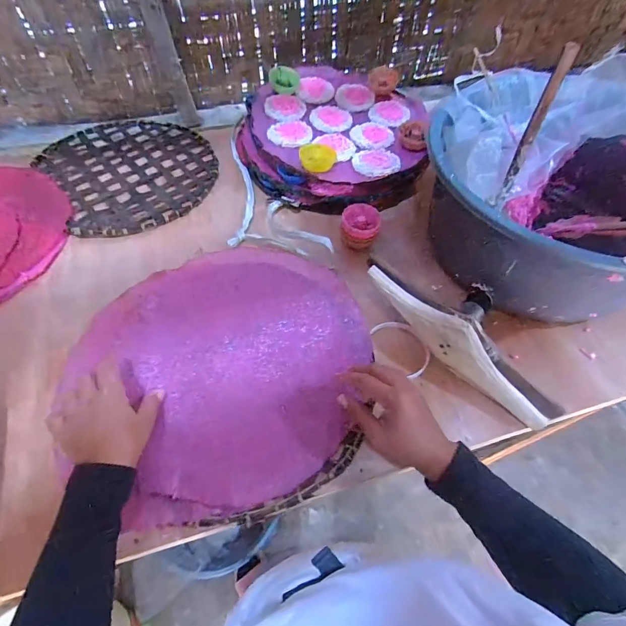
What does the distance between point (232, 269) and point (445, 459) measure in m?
0.38

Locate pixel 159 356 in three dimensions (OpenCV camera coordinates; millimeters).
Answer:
(-202, 57, 475)

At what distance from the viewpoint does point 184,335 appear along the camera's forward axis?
1.629 ft

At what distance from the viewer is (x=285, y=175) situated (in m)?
0.62

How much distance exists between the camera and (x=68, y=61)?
0.77 m

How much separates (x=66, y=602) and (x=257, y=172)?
616 millimetres

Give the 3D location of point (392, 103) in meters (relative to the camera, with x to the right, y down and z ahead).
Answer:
(0.158, -0.416, 0.717)

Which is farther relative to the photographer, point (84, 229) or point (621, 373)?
point (84, 229)

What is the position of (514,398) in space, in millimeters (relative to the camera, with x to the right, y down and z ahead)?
(248, 105, 446)

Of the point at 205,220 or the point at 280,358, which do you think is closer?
the point at 280,358

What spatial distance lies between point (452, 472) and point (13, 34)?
1.09 meters

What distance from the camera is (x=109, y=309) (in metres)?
0.49

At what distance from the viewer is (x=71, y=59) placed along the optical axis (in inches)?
30.40

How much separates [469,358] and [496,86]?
0.45m

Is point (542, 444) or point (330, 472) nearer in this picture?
point (330, 472)

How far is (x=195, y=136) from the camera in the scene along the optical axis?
740mm

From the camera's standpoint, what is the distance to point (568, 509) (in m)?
1.28

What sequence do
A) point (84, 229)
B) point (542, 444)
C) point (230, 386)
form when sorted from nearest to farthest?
point (230, 386) → point (84, 229) → point (542, 444)

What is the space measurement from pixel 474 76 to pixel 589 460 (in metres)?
1.31

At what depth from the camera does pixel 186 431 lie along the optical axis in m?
0.43

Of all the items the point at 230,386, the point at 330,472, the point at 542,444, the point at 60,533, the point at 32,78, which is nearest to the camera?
the point at 60,533

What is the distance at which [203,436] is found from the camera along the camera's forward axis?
0.43 m

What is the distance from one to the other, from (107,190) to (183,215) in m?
0.16
